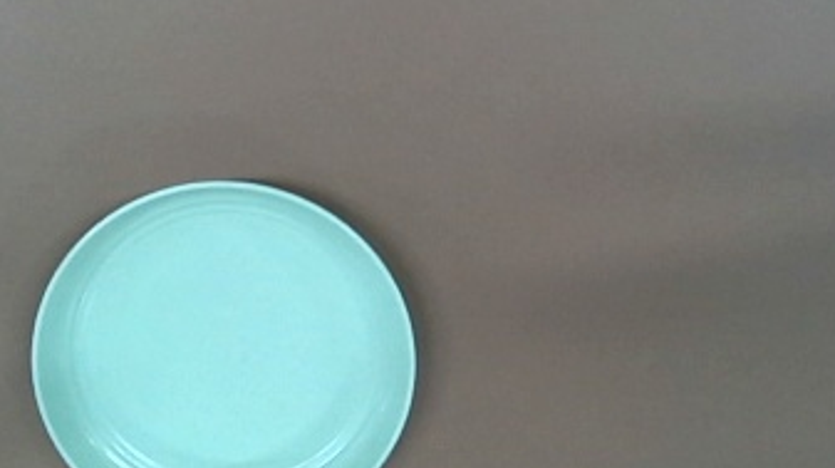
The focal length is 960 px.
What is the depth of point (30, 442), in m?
0.528
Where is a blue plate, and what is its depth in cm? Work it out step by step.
Position in the image: (226, 345)
Endpoints: (33, 360), (415, 360)
Size in the image = 415 - 33 = 382 px
True size: about 19.8 cm
Distance from the camera = focal length * true size / size in the image = 960 * 19.8 / 382 = 49.8 cm
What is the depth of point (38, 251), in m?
0.507
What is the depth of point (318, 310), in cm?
51.4
